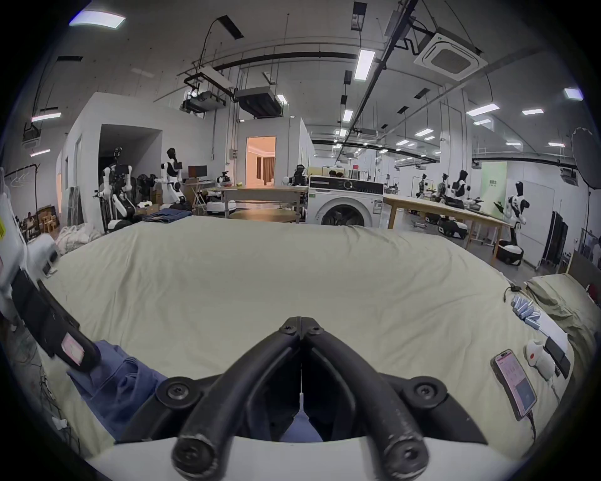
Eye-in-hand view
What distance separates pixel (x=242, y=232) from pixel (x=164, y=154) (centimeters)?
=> approximately 498 cm
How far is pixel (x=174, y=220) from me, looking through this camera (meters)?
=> approximately 0.90 m
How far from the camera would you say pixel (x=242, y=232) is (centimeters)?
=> approximately 78 cm
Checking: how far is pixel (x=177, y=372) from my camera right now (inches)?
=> approximately 6 in
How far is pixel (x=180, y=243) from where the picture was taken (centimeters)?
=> approximately 60 cm
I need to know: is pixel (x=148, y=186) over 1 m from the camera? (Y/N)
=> Y
